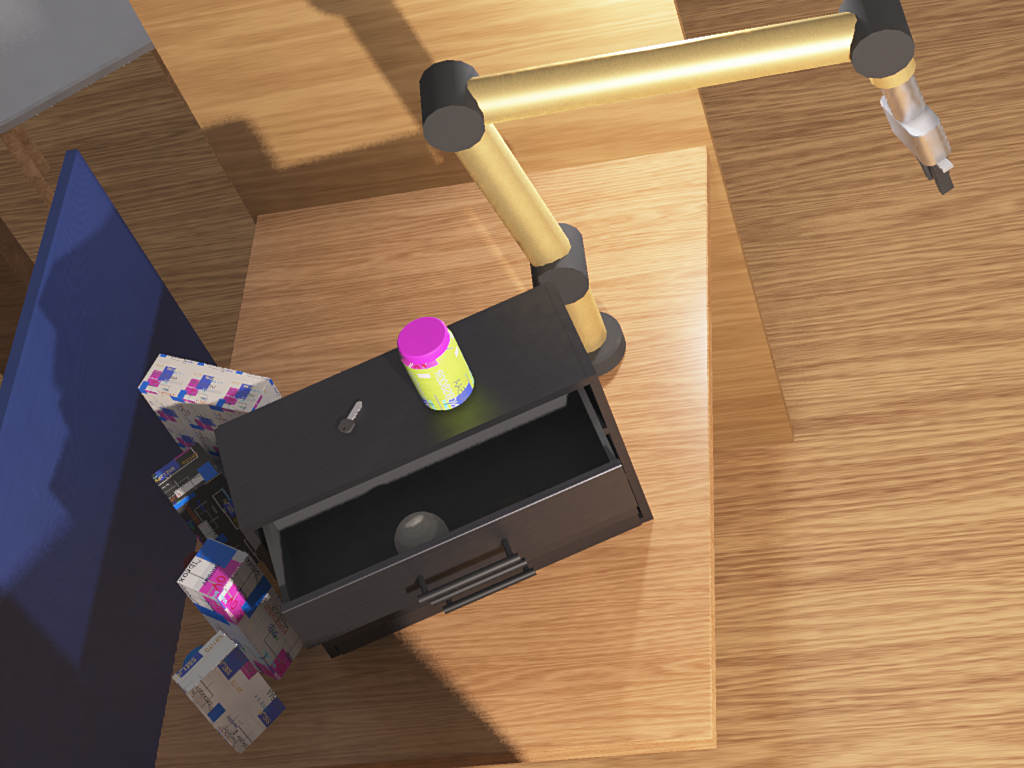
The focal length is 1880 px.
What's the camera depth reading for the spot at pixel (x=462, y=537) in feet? roughly 7 feet
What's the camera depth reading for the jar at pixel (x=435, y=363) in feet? roughly 7 feet
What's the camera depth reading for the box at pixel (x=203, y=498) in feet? roughly 8 feet
